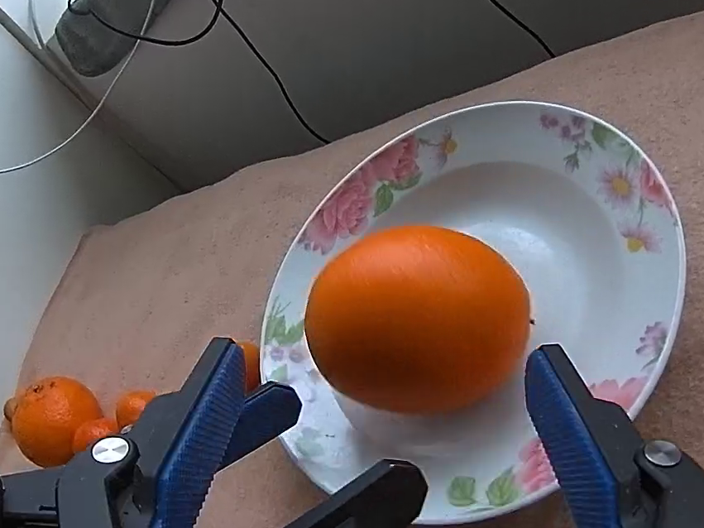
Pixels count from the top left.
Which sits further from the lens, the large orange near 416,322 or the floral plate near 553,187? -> The floral plate
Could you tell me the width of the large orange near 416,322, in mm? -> 77 millimetres
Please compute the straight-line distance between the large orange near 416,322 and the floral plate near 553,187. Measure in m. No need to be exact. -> 0.09 metres
